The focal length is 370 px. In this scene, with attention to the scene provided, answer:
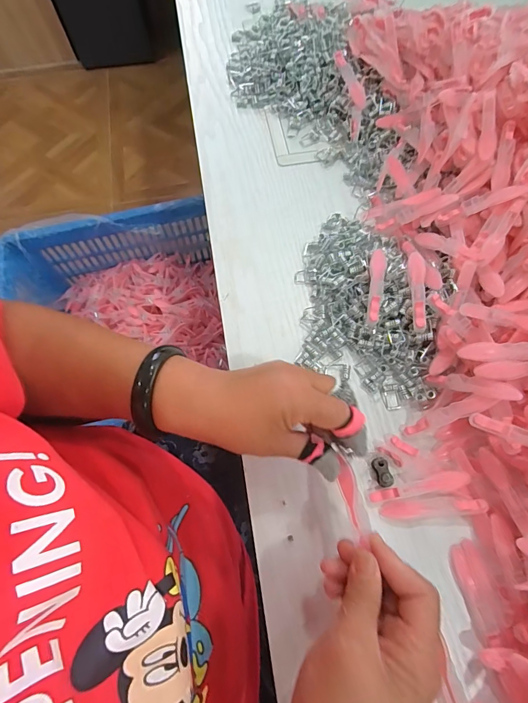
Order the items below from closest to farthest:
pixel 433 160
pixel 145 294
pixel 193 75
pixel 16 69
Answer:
pixel 433 160
pixel 193 75
pixel 145 294
pixel 16 69

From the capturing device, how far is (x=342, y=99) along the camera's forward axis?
0.468 metres

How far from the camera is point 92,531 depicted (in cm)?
22.1

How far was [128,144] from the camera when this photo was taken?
1574mm

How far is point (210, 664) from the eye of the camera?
12.43 inches

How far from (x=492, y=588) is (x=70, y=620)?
0.283m

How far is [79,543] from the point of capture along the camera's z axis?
0.686ft

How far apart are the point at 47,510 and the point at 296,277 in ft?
0.965

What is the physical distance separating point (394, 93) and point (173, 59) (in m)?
1.791

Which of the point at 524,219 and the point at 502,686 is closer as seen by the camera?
the point at 502,686

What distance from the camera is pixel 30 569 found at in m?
0.184

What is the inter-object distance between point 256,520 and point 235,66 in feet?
1.934

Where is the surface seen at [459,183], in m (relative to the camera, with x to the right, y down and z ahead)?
(0.193, -0.166, 0.371)

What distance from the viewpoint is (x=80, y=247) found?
2.970 ft

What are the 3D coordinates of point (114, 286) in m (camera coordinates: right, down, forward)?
(-0.366, -0.158, 0.917)

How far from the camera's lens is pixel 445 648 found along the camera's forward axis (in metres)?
0.264

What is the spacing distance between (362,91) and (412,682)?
0.545m

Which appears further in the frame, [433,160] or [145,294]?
[145,294]

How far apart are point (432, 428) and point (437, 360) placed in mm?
60

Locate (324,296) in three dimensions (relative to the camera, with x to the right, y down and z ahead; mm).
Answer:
(60, -54, 371)

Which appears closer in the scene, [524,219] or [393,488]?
[393,488]

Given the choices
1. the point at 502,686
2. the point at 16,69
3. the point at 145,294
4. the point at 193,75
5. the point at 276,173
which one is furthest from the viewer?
the point at 16,69

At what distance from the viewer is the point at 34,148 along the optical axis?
1.574m
